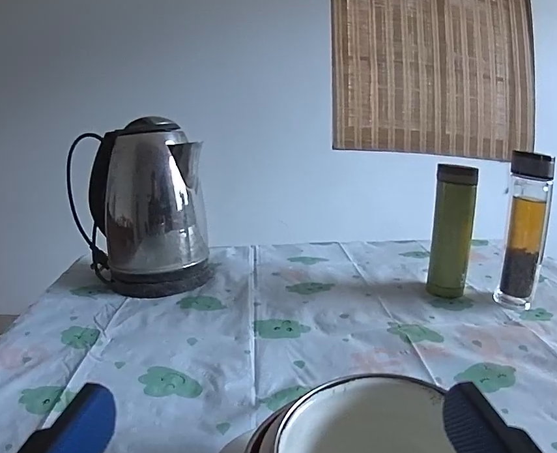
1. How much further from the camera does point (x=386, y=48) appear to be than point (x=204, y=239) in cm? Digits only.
114.8
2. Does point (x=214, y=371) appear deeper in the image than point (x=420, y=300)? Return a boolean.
False
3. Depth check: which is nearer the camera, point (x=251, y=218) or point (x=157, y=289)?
point (x=157, y=289)
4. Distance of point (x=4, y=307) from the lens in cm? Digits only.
185.6
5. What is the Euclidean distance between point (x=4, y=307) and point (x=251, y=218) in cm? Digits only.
151.3
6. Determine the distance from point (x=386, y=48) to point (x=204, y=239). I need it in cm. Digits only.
158.4
